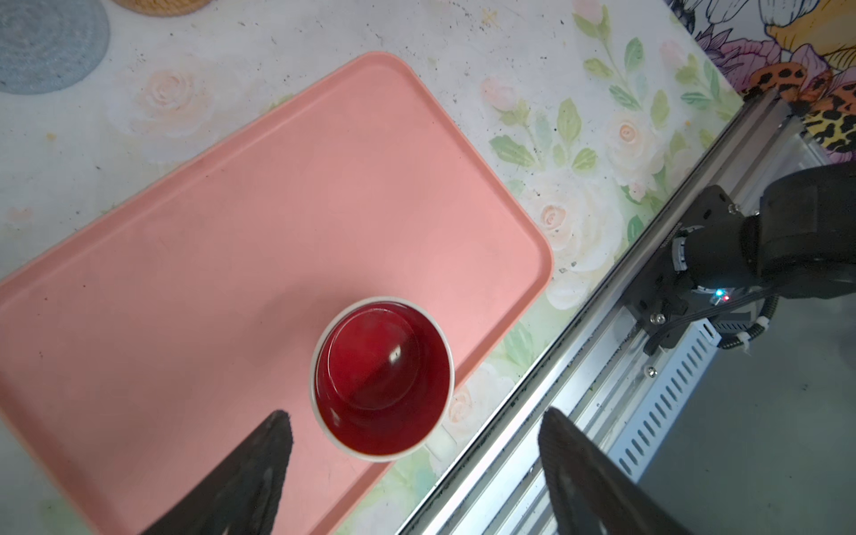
Query: In the direction the gripper is pointing, how far off is the red-lined cup at x=381, y=381 in cm? Number only.
Result: 11
Query: What's the sideways correction so the jaws line up with the red-lined cup at x=381, y=381 in cm?
Result: left: 3
